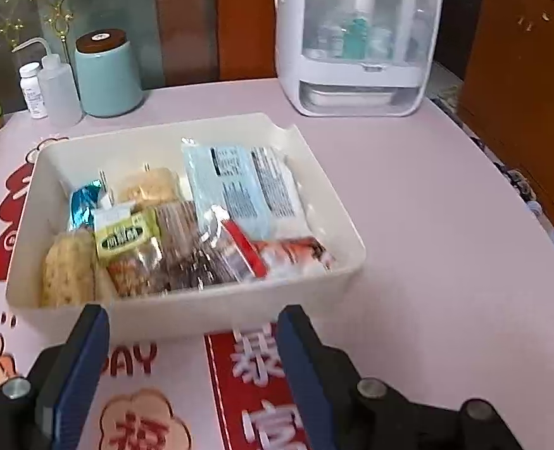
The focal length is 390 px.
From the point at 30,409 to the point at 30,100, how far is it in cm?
67.7

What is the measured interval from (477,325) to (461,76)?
2800mm

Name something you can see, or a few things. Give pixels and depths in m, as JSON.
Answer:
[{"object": "white tray", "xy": [309, 162], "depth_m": 0.427}, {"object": "green-labelled pack", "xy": [126, 232], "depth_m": 0.367}, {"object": "white storage box", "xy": [359, 26], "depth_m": 0.551}, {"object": "teal canister", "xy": [107, 73], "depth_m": 0.543}, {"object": "light blue packet", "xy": [242, 184], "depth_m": 0.423}]

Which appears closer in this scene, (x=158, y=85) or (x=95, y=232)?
(x=95, y=232)

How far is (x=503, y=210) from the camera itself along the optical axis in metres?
0.528

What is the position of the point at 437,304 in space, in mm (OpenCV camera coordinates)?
(185, 89, 407)

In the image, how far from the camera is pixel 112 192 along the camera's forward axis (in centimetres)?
45.8

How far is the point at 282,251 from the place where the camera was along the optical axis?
353 mm

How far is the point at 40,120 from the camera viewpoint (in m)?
0.589

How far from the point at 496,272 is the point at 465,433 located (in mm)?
448

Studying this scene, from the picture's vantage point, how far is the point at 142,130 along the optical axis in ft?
1.417

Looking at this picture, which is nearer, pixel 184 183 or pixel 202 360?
pixel 202 360

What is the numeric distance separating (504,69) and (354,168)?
1.803 meters

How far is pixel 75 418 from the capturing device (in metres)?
0.074

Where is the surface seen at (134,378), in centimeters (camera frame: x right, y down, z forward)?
(-12.4, 14.2, 31.7)

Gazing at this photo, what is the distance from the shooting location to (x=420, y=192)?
533 mm

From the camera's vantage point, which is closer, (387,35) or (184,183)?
(184,183)

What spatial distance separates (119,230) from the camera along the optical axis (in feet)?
1.210
